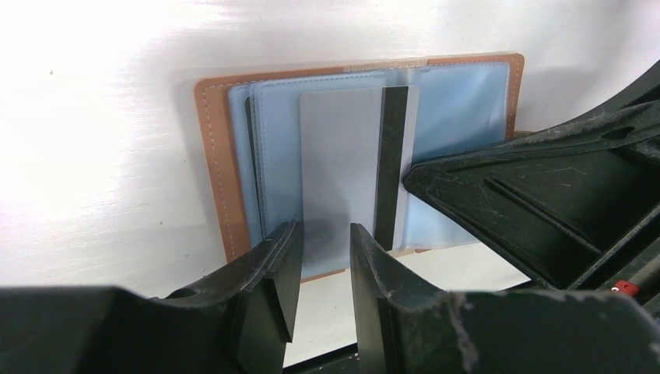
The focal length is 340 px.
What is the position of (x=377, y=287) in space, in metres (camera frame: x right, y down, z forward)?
(0.010, 0.022, 0.077)

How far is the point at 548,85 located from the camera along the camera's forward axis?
0.623 feet

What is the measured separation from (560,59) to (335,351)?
21.5 cm

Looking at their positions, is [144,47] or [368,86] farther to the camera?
[368,86]

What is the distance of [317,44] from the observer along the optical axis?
135 mm

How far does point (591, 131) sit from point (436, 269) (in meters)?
0.12

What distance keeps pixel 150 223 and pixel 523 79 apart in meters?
0.20

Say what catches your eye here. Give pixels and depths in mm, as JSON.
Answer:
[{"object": "card holder", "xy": [218, 156], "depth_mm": 136}, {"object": "silver-grey card", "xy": [338, 156], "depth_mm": 144}]

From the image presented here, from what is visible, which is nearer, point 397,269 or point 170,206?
point 397,269

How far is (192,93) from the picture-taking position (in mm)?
124

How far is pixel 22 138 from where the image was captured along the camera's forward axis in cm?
11.0

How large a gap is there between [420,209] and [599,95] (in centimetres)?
14.4

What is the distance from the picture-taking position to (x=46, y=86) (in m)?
0.11

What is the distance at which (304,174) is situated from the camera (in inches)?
5.60

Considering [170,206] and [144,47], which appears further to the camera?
[170,206]

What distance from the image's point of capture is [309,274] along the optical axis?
17.0 centimetres

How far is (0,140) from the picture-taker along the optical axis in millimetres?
108

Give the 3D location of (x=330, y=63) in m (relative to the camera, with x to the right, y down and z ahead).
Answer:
(-0.002, -0.053, 0.139)
